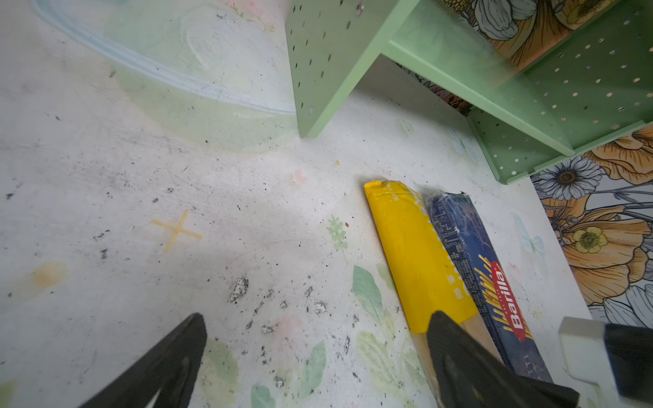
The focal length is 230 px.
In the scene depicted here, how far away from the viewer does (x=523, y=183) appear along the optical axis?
60.2cm

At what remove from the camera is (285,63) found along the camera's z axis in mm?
299

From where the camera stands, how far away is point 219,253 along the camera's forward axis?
172 mm

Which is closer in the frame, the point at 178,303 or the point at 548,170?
the point at 178,303

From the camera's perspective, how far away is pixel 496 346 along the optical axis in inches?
9.86

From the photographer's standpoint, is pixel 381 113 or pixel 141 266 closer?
pixel 141 266

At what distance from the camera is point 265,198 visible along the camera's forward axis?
0.685ft

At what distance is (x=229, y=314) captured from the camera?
16.0 centimetres

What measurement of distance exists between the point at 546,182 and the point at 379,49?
81.1cm

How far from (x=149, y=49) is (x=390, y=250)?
29.7cm

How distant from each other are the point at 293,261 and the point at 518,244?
0.47 meters

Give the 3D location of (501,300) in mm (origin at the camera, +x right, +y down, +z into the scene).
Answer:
(215, 114, 268)

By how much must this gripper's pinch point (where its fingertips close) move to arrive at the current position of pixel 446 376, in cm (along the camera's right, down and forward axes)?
(4.8, 1.1, -1.0)

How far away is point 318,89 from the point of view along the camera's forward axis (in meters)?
0.23

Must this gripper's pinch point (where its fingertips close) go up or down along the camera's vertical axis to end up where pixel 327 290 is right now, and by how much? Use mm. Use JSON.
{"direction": "down", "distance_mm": 27}

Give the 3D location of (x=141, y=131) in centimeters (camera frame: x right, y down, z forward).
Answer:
(-13.8, -4.8, 17.8)

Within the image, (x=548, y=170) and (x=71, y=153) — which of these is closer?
(x=71, y=153)

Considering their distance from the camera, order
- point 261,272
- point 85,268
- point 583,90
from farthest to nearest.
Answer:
point 583,90
point 261,272
point 85,268

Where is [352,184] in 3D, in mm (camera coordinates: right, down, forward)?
(40, -14, 274)

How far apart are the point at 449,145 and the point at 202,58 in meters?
0.45

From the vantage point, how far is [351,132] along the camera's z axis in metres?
0.31

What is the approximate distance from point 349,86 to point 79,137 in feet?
0.66

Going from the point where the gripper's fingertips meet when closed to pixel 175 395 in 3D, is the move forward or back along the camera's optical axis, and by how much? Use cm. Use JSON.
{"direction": "back", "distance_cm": 1.7}

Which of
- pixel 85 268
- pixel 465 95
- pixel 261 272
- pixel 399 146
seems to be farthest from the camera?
pixel 399 146

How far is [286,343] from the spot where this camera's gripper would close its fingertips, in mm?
95

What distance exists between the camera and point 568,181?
63.4 centimetres

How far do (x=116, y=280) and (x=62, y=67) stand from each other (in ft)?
0.51
